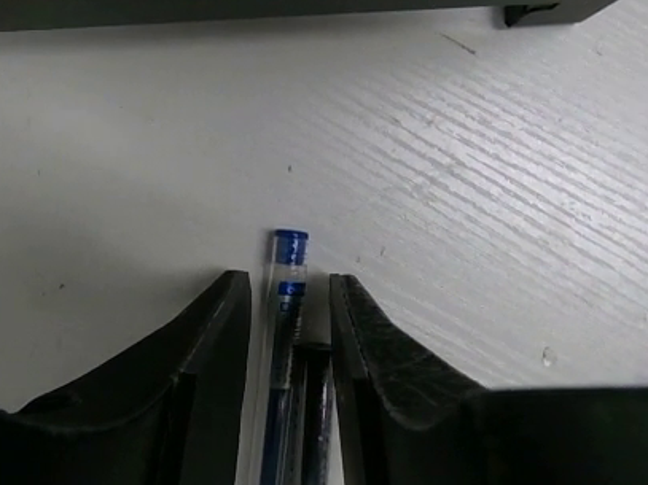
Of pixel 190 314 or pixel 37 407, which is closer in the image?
pixel 37 407

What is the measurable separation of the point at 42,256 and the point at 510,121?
0.120m

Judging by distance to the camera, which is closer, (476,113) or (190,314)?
(190,314)

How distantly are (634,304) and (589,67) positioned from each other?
0.062 metres

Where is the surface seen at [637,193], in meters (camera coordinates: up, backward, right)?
(0.013, -0.161, 0.081)

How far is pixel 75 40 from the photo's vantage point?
5.76 inches

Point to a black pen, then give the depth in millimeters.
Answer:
(312, 461), 152 millimeters

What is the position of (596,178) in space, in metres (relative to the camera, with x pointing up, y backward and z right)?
(0.016, -0.160, 0.070)

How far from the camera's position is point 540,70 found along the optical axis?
157 mm

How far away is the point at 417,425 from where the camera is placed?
42 mm

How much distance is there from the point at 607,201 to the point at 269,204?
8.6cm

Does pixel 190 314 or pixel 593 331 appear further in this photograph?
pixel 593 331

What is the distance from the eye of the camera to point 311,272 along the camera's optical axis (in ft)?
0.505

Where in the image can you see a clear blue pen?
(282,304)

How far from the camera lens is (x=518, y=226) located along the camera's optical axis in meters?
0.159

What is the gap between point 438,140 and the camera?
0.511 feet

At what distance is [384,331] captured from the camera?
0.104 meters

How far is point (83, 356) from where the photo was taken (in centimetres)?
15.0

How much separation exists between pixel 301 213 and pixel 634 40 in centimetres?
9.7
